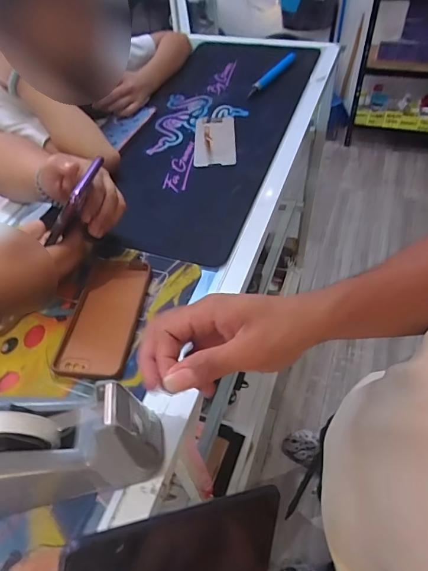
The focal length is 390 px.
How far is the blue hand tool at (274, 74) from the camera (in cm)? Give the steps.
Opposite edges: (248, 96), (295, 54)
Actual size parallel to the image plane ~ 13.7 cm
Apparent size = sqrt((295 - 248)**2 + (96 - 54)**2) = 63 px
Depth = focal length * actual size / apparent size = 390 * 13.7 / 63 = 84.8 cm
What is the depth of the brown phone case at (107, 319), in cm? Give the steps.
Opposite edges: (124, 260), (83, 378)
Actual size parallel to the image plane ~ 14.5 cm
Apparent size = sqrt((124 - 83)**2 + (378 - 260)**2) = 125 px
Depth = focal length * actual size / apparent size = 390 * 14.5 / 125 = 45.2 cm
